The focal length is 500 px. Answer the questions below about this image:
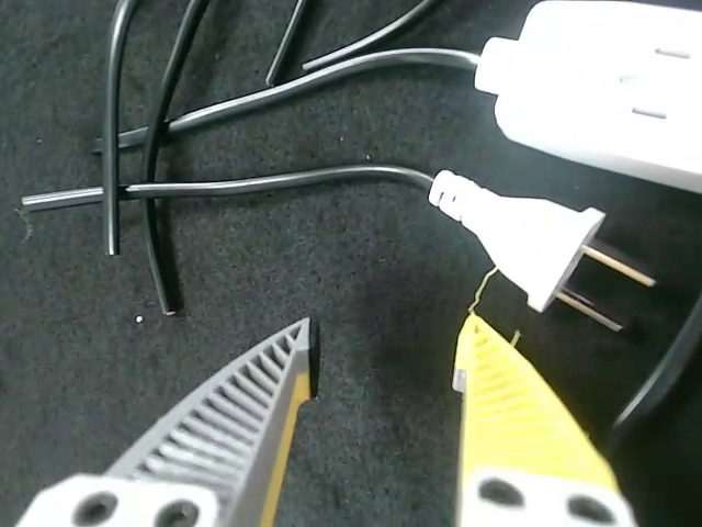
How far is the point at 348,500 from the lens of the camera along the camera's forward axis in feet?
0.451

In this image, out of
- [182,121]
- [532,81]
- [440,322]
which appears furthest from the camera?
[182,121]

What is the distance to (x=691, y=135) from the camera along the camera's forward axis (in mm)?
95

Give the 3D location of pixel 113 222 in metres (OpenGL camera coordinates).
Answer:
(-0.069, 0.011, -0.152)

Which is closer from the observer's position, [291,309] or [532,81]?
[532,81]

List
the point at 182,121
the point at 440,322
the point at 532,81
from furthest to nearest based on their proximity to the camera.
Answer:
the point at 182,121, the point at 440,322, the point at 532,81

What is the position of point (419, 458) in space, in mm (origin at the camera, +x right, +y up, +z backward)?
(21, -53, -131)

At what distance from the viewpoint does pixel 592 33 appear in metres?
0.104

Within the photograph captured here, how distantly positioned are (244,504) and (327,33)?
123 millimetres

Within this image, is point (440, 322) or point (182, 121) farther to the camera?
point (182, 121)

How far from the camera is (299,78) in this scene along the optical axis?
14.5 cm

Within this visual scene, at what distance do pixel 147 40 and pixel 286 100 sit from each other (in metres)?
0.057

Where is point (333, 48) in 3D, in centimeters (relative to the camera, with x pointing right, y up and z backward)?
(-0.2, 5.9, -14.3)

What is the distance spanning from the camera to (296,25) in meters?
0.145

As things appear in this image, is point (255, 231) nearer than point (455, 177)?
No

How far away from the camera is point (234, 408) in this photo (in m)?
0.092

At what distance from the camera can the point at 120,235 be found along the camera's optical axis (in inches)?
6.61

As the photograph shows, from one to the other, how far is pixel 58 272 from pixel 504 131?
15.4 cm

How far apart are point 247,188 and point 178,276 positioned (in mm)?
37

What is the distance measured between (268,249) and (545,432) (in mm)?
90

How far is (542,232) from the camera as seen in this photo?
0.357 ft

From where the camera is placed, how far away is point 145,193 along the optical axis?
0.156 m

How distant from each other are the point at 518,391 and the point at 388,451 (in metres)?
0.050
